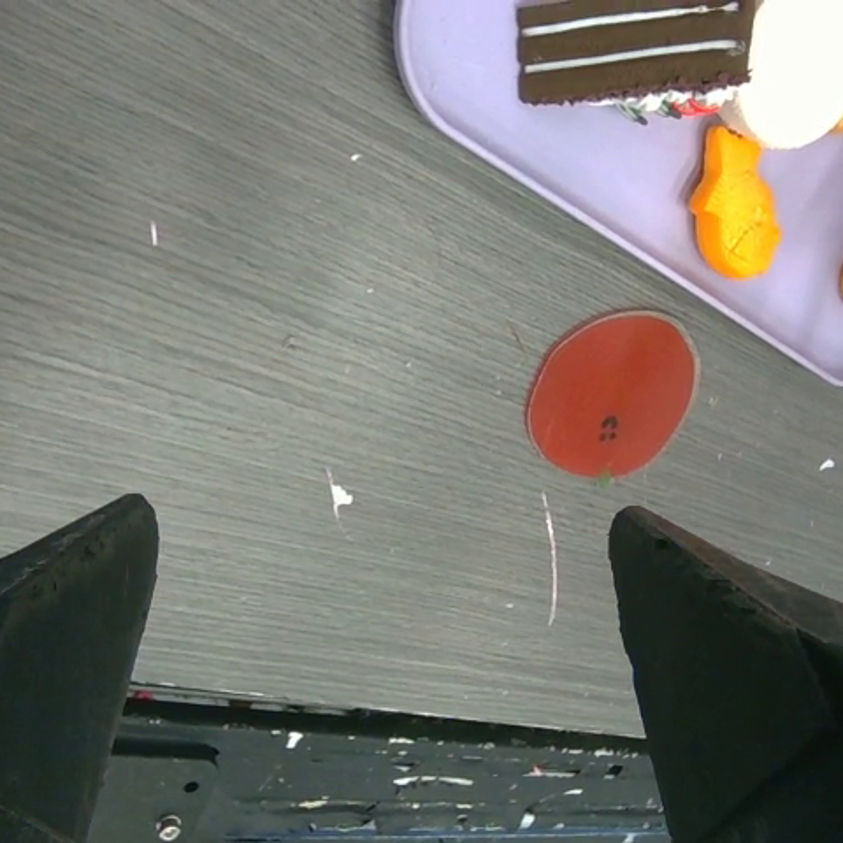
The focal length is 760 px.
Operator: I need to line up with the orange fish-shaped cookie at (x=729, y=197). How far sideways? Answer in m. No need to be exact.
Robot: The off-center distance of the orange fish-shaped cookie at (x=729, y=197) from the gripper centerline is 0.13 meters right.
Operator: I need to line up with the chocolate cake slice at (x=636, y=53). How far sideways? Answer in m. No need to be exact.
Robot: The off-center distance of the chocolate cake slice at (x=636, y=53) from the gripper centerline is 0.08 meters right.
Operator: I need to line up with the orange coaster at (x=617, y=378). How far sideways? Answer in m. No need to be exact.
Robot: The off-center distance of the orange coaster at (x=617, y=378) from the gripper centerline is 0.10 meters right.
